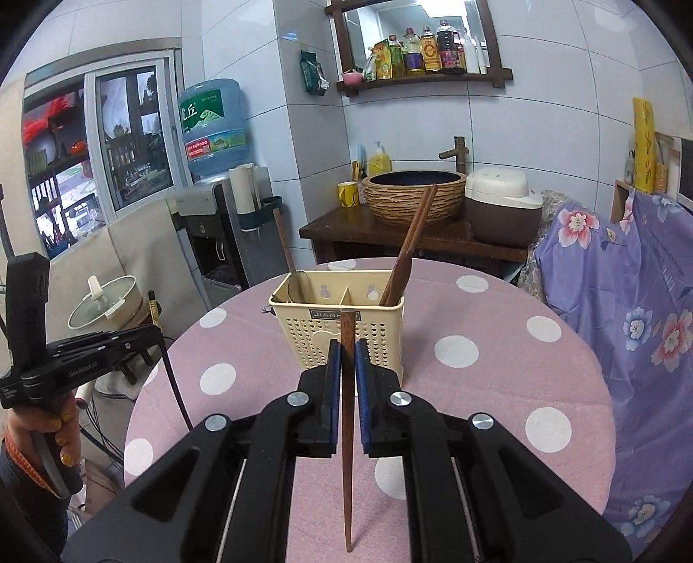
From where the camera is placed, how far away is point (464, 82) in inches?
31.00

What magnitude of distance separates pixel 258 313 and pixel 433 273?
0.392 meters

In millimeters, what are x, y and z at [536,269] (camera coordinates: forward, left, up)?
(610, -530, 30)

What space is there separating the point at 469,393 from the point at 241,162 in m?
1.066

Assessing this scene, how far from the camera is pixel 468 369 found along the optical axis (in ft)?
1.118

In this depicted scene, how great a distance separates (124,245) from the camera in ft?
2.562

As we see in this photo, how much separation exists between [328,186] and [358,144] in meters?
0.265

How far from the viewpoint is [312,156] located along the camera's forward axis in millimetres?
997

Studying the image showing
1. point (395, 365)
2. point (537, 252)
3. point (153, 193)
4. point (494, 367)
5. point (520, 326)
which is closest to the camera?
point (395, 365)

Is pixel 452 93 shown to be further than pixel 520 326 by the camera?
Yes

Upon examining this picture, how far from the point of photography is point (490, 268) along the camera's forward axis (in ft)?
2.361

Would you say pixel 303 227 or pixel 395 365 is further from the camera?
pixel 303 227

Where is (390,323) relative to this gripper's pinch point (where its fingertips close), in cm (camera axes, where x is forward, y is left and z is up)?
(12.4, -4.0, -0.5)

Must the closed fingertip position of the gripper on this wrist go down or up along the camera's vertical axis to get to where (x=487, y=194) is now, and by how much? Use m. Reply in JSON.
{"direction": "up", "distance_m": 0.255}

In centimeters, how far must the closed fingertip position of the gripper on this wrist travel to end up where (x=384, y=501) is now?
21.0

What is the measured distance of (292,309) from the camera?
273 mm

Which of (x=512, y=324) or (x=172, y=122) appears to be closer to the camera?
(x=512, y=324)

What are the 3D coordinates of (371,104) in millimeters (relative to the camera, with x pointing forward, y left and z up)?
(1033, -112, 808)

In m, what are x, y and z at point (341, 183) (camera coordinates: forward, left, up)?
(1.165, 0.025, 0.440)

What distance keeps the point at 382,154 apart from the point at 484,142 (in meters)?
0.459

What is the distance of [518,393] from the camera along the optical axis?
28.2 centimetres

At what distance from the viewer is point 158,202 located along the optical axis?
899 millimetres

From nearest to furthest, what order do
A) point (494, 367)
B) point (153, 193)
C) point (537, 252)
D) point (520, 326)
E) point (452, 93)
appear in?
1. point (494, 367)
2. point (520, 326)
3. point (537, 252)
4. point (452, 93)
5. point (153, 193)

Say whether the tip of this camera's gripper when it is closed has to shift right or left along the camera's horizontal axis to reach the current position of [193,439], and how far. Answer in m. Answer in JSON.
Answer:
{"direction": "left", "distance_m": 0.042}

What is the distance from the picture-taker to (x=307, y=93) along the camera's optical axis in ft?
2.879

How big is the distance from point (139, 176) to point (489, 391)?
54.59 inches
